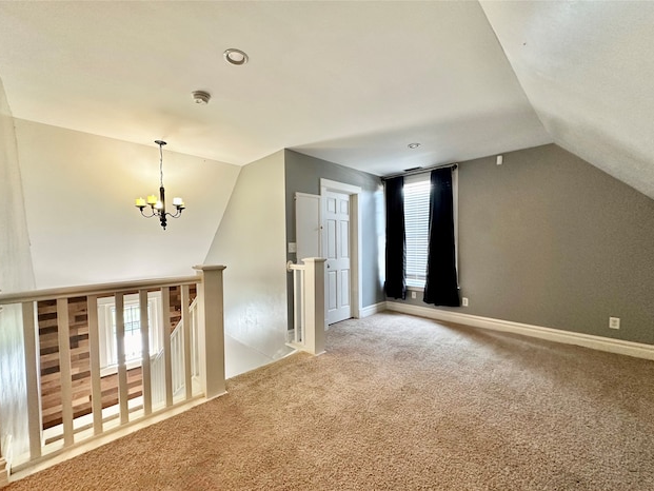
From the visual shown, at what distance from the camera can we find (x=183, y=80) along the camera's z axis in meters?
1.91

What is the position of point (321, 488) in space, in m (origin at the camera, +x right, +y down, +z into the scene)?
(-0.03, 1.17, 1.25)

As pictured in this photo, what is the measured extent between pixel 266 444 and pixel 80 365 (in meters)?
4.28

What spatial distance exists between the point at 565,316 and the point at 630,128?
2.33 meters

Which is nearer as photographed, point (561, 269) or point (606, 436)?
point (606, 436)

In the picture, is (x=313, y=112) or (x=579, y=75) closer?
(x=579, y=75)

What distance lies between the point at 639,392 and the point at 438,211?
262 cm

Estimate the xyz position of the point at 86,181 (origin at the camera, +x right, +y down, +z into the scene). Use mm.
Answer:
(-2808, -744, 3007)

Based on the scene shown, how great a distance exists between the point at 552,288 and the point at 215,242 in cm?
495

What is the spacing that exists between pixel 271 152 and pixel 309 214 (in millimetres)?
948

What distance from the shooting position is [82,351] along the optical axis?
3.99 metres

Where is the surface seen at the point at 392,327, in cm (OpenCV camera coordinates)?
(92, 116, 370)

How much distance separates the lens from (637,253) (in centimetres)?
269

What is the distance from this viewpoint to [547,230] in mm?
3176

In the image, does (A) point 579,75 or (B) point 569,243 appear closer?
(A) point 579,75

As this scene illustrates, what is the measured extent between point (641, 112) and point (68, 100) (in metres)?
3.88

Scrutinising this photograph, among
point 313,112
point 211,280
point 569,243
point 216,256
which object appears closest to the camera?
point 211,280

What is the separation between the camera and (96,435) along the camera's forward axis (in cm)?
156

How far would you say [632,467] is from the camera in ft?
4.55

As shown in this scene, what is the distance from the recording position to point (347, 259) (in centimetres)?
417

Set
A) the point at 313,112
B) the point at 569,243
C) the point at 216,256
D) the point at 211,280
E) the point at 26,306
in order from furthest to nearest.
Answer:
the point at 216,256, the point at 569,243, the point at 313,112, the point at 211,280, the point at 26,306

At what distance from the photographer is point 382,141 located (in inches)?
122

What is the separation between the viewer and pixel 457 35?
4.99 ft
